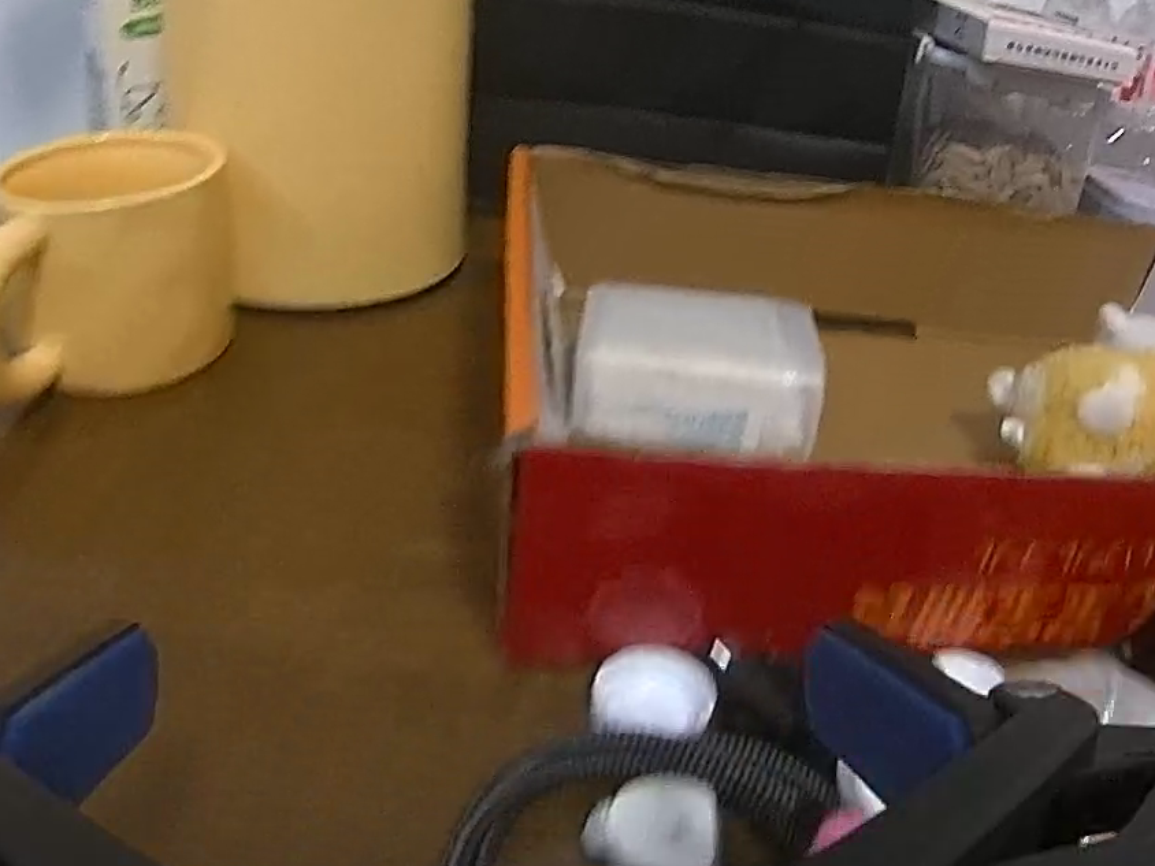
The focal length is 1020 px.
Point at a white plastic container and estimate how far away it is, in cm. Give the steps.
Position in the image: (697, 375)
Edge pixels: (573, 361), (824, 382)
Size in pixels = √((824 − 573)² + (382 − 361)²) = 252 px
True size ≈ 8.3 cm
Distance from the camera = focal length × true size ÷ size in pixels = 1020 × 8.3 ÷ 252 = 33.6 cm
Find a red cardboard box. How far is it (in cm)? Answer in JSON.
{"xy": [970, 546], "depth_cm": 22.9}
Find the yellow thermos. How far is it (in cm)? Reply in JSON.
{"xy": [327, 12], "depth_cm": 37.8}
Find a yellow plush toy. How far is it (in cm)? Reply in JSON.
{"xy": [1128, 409], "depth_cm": 30.0}
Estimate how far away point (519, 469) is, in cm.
22.5
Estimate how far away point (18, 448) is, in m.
0.333
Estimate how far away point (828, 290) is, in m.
0.438
